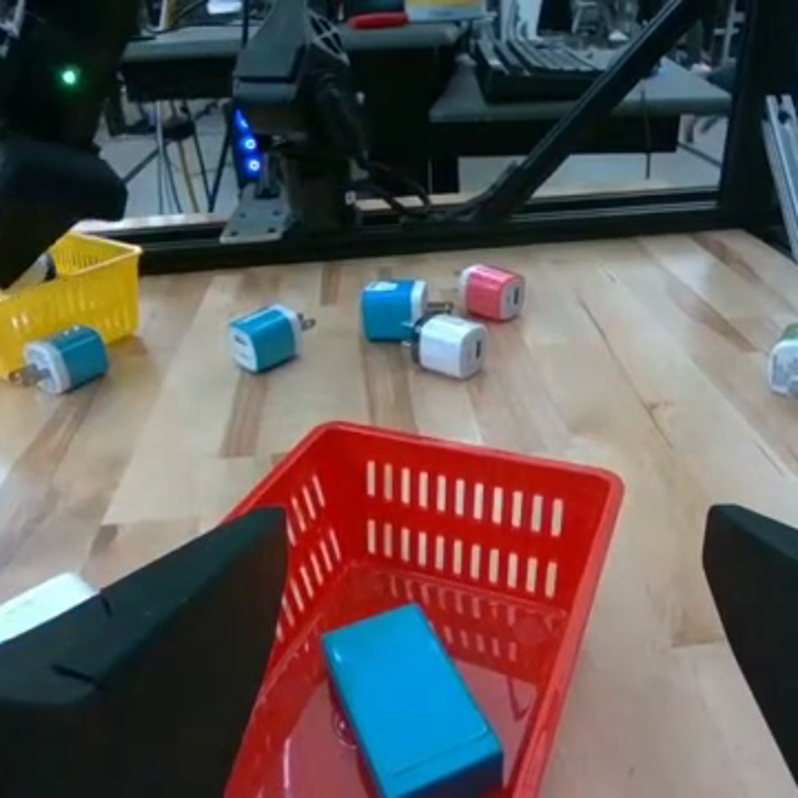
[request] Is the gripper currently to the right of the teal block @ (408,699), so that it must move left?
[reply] yes
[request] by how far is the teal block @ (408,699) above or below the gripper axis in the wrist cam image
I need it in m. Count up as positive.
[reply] -0.096
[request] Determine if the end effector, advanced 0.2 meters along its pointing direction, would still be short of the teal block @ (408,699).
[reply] no
